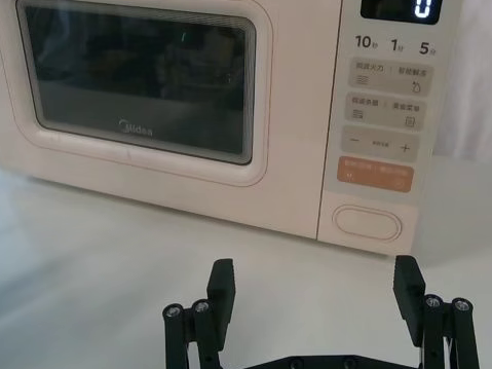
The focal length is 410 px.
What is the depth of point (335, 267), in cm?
34.7
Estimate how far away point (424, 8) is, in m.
0.268
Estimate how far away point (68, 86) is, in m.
0.370
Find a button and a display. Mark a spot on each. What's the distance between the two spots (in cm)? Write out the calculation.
Button: at (355, 220), depth ≈ 33.9 cm
Display: at (385, 1), depth ≈ 27.2 cm
Difference across the image ≈ 16.2 cm
Depth difference = 33.9 − 27.2 = 6.7 cm
Straight-line distance = √(difference across the image² + depth difference²) = √(16.2² + 6.7²) = 17.5 cm
